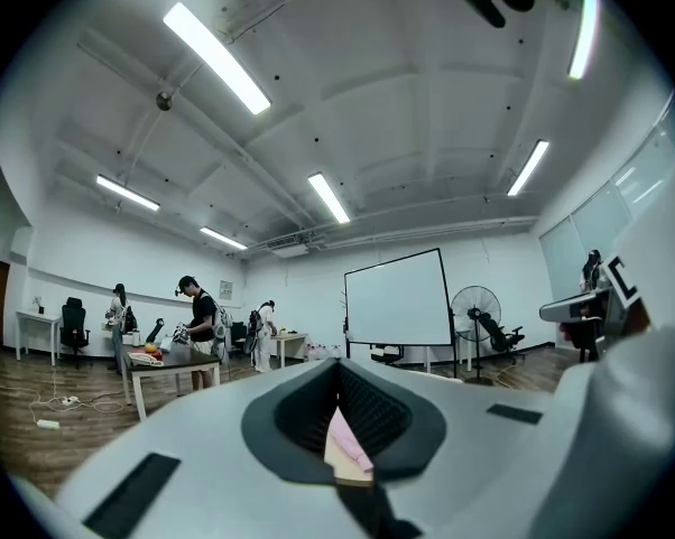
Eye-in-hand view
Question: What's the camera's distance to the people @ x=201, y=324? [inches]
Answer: Roughly 62.0 inches

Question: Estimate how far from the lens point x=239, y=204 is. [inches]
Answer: Roughly 127.2 inches

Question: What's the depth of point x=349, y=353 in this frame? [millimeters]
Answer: Roughly 1999 millimeters

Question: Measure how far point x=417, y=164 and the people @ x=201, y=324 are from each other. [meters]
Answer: Roughly 4.220 meters

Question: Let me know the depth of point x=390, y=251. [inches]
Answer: Roughly 151.5 inches

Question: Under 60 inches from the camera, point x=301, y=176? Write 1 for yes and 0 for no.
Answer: 0

